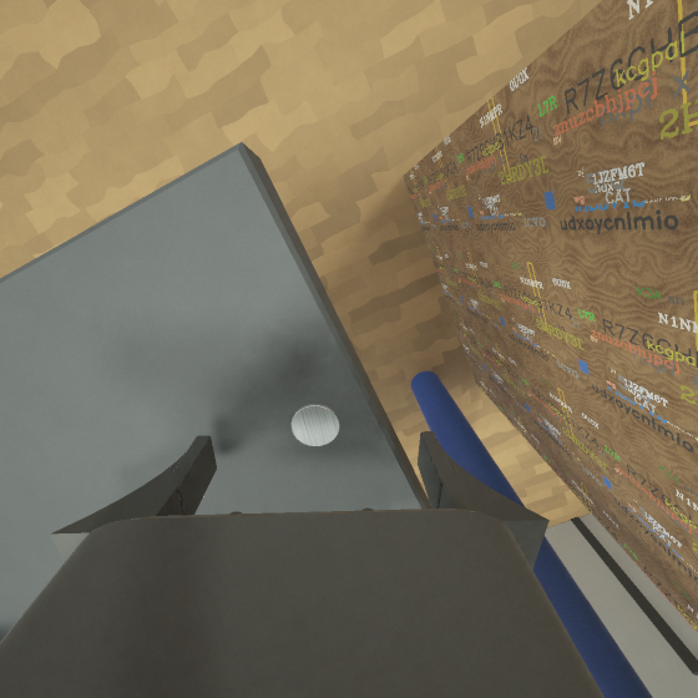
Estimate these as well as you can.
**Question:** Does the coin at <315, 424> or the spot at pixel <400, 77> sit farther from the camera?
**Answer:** The spot at pixel <400, 77>

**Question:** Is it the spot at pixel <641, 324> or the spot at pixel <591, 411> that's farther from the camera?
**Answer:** The spot at pixel <591, 411>

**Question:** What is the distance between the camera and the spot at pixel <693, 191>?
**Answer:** 176 mm

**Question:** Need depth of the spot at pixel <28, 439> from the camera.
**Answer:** 139 mm

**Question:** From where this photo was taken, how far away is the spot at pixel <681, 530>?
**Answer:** 315 mm

